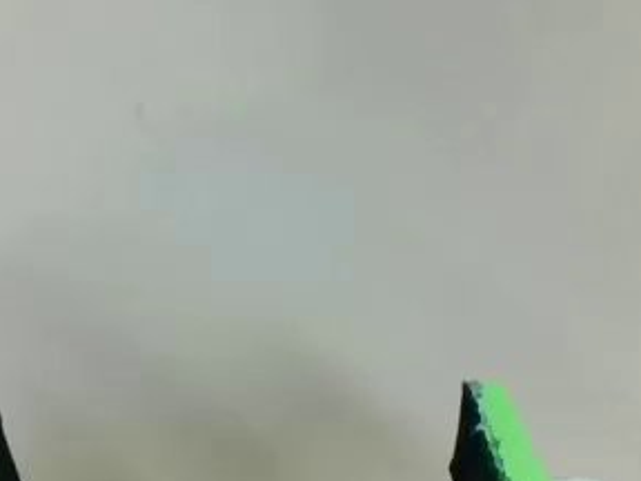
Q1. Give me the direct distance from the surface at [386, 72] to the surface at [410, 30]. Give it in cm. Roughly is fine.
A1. Around 2 cm

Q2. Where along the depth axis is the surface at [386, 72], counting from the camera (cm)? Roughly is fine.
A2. Around 27 cm

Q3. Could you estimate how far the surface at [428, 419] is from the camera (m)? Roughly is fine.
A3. Around 0.26 m

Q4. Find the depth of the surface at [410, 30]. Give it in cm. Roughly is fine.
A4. Around 27 cm

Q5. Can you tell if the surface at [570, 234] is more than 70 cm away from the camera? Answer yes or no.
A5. No

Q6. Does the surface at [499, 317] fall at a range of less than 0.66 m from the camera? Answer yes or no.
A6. Yes

